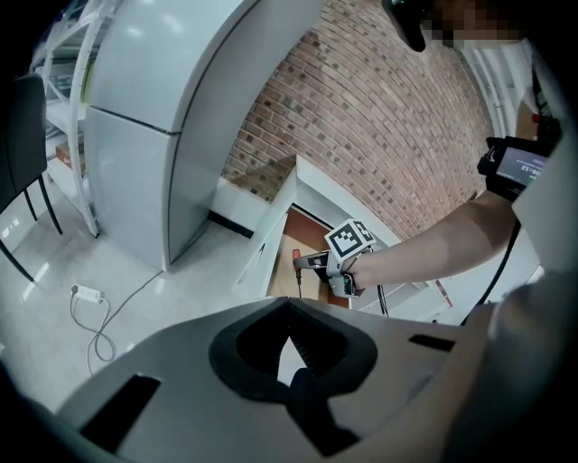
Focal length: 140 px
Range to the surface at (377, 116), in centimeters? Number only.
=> 61.1
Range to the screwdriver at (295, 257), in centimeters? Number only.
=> 37.2
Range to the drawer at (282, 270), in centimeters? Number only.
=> 43.6
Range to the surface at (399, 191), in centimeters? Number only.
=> 89.4
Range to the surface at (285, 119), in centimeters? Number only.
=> 67.0
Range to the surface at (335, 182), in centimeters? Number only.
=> 87.3
